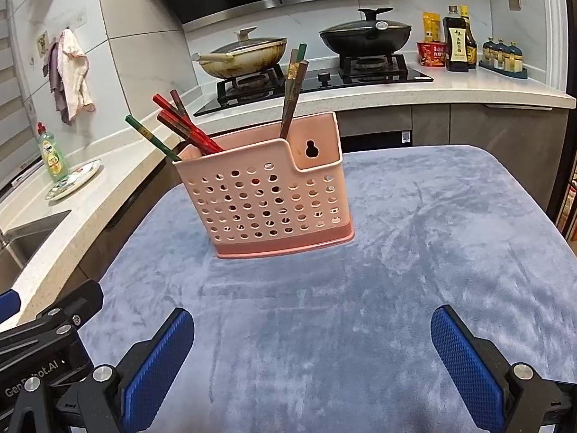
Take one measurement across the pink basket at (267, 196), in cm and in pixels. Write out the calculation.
True size ≈ 15.6 cm
Edges: (252, 127), (278, 254)
Size in pixels = √((278 - 252)² + (254 - 127)²) = 130 px
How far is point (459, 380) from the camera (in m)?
0.081
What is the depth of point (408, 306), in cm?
26.3
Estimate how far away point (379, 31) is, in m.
0.716
